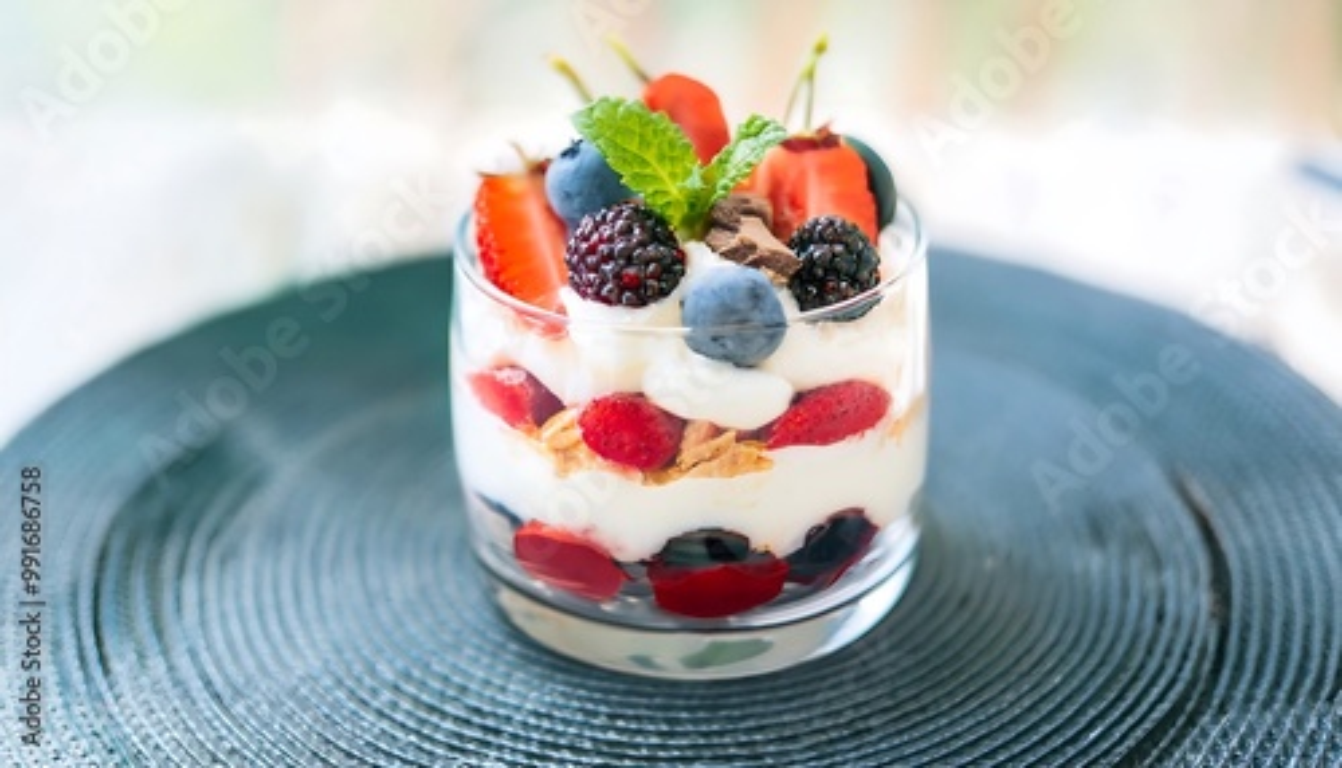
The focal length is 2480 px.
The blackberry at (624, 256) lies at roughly 0.418 m from the camera.
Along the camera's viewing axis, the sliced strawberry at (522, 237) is 0.446 m out.
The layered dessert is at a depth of 0.418 m.
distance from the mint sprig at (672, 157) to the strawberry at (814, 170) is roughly 0.029 m
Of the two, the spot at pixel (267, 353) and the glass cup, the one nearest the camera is the glass cup.
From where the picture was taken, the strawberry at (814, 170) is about 0.449 m away.
